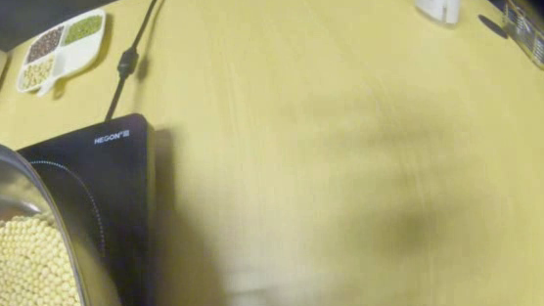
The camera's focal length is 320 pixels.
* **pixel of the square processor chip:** Not in the image.
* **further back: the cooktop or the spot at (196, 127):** The spot at (196, 127).
